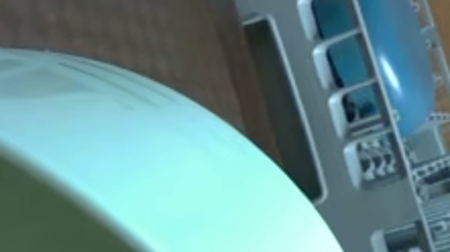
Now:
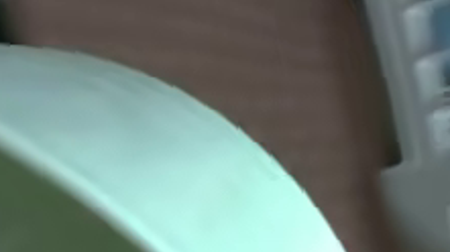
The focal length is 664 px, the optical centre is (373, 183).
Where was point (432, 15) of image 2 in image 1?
[335, 52]
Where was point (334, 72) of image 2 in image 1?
[247, 112]
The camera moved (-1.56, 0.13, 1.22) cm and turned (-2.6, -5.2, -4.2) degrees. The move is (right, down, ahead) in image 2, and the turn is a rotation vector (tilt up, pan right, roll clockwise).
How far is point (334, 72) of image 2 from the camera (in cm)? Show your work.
In image 1: (247, 112)
Lens distortion: small
Corrected for the turn = (247, 112) rotated by (2.6, 5.2, 4.2) degrees = (314, 76)
Parallax in x = 314 - 334 = -20 px
Pixels from centre = 314 - 373 = -59 px
Depth = (focal length × move right - pixels from centre × move ahead) / parallax = (664 × (-1.56) - (-59) × 1.22) / (-20) = (-1035.84 - (-71.98)) / (-20) = -963.86 / (-20) = 48.2 cm
